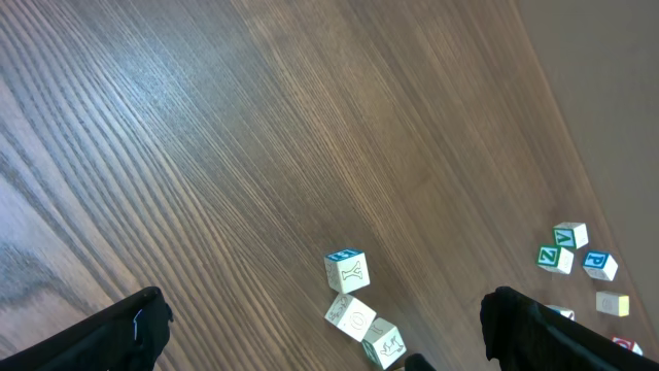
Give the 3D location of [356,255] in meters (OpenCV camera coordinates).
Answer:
(0.024, 0.062, 0.304)

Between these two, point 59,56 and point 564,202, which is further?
point 564,202

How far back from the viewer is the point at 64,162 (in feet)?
0.778

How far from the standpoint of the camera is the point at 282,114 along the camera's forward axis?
0.311 m

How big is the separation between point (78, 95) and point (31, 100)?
2.8 cm

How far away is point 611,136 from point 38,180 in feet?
2.159

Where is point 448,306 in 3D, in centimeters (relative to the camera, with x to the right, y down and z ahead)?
(13.8, 14.0, 38.9)

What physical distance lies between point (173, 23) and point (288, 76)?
4.10 inches

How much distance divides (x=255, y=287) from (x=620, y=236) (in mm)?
604

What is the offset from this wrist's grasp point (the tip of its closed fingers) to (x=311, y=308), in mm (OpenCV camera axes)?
(-17, 81, 219)

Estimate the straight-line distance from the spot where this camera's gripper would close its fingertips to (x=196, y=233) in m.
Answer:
0.209

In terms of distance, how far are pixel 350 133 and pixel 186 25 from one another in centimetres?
17.5

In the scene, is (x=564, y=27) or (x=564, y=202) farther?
(x=564, y=202)

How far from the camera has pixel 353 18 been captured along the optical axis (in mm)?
350

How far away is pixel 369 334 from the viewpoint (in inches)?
12.48

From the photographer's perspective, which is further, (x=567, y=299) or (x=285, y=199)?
(x=567, y=299)

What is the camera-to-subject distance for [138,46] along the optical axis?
26.1 centimetres

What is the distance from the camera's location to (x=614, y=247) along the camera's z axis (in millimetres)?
557

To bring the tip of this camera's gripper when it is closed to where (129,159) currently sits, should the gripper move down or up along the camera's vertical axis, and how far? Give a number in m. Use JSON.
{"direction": "up", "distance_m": 0.055}

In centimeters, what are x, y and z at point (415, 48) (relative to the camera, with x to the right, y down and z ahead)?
(9.9, -15.9, 38.5)

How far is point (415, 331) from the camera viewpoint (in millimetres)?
366

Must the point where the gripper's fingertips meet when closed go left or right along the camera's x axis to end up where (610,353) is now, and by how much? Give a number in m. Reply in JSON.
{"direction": "right", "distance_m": 0.051}

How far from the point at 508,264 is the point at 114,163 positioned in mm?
456

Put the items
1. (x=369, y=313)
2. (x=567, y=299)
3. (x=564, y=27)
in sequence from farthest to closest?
(x=567, y=299), (x=564, y=27), (x=369, y=313)

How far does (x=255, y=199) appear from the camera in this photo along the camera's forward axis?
0.296m

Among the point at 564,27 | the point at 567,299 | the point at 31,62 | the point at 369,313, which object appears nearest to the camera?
the point at 31,62

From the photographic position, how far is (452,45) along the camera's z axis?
41.2 cm
